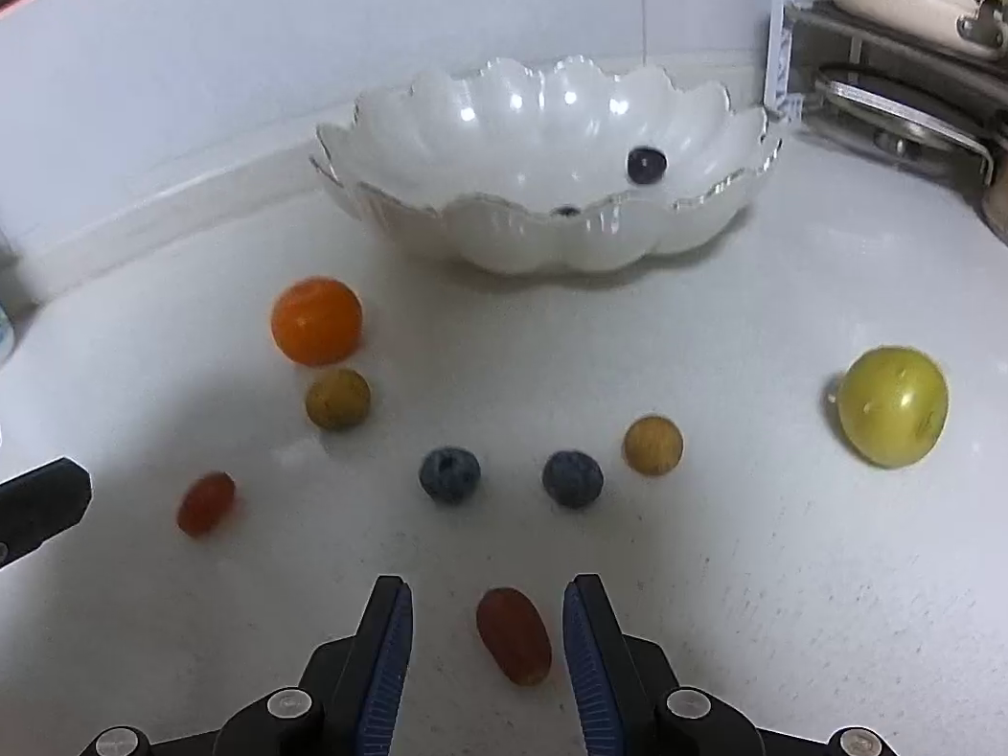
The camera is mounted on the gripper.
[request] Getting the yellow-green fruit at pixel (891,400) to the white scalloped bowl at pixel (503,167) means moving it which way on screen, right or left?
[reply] left
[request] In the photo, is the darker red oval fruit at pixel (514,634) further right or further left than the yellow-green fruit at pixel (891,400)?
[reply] left
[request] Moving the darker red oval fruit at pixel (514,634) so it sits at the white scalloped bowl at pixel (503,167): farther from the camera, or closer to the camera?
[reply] farther
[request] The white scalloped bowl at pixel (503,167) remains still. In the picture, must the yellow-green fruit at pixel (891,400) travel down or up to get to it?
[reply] up
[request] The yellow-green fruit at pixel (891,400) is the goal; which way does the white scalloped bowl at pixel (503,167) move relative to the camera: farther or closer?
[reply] closer
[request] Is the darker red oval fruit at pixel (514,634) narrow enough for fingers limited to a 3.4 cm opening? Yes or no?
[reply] yes
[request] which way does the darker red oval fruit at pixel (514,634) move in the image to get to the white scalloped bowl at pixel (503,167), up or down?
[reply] up
